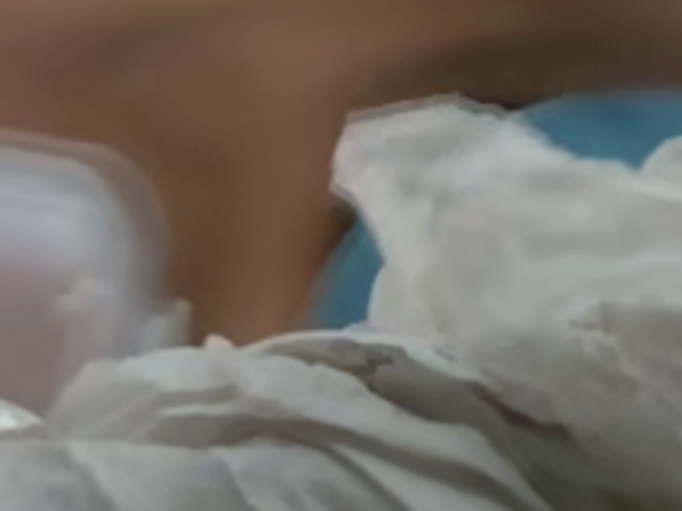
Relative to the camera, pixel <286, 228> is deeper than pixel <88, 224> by 9 centimeters.
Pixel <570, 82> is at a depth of 35 centimeters.
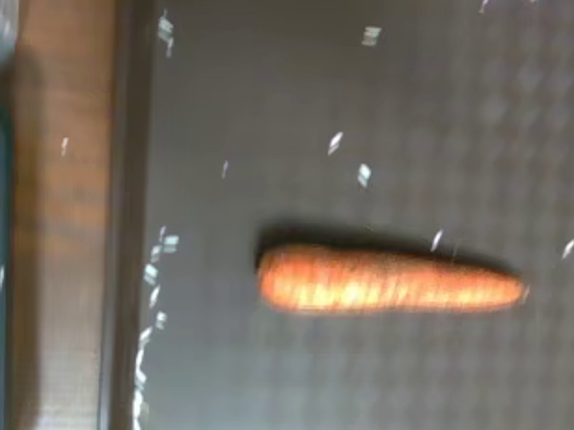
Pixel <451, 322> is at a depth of 30 centimeters.
